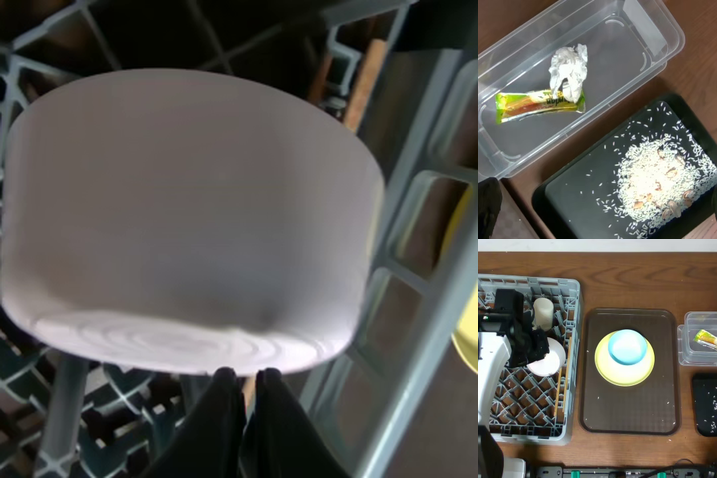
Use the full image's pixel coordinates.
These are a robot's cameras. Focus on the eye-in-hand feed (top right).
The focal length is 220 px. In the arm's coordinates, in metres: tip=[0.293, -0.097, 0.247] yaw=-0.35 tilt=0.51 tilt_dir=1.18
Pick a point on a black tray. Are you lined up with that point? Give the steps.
Black tray: at (573, 206)
Spot straight below the gripper: (601, 152)
Offset right in the picture ≈ -0.046 m
Offset up in the picture ≈ -0.086 m
Picture right, in the arm's axes = (cos(yaw), sin(yaw)) = (cos(-0.35), sin(-0.35)) = (0.939, -0.343)
Picture up, in the arm's axes = (-sin(yaw), cos(yaw)) = (0.343, 0.939)
Move = offset right × picture right + offset up × picture up = -0.046 × (0.939, -0.343) + (-0.086) × (0.343, 0.939) = (-0.073, -0.065) m
Goal = tip + move = (0.293, -0.097) + (-0.073, -0.065) = (0.220, -0.162) m
Distance to move = √((-0.073)² + (-0.065)²) = 0.098 m
Lined up (within 0.02 m)? 0.098 ≥ 0.02, so no
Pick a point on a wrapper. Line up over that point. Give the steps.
Wrapper: at (540, 103)
Spot straight below the gripper: (601, 152)
Offset right in the picture ≈ -0.093 m
Offset up in the picture ≈ 0.076 m
Picture right, in the arm's axes = (cos(yaw), sin(yaw)) = (cos(-0.35), sin(-0.35)) = (0.939, -0.343)
Picture up, in the arm's axes = (-sin(yaw), cos(yaw)) = (0.343, 0.939)
Move = offset right × picture right + offset up × picture up = -0.093 × (0.939, -0.343) + 0.076 × (0.343, 0.939) = (-0.061, 0.103) m
Goal = tip + move = (0.293, -0.097) + (-0.061, 0.103) = (0.232, 0.006) m
Distance to move = √((-0.061)² + 0.103²) = 0.120 m
Lined up to begin with (within 0.02 m)? 0.120 ≥ 0.02, so no
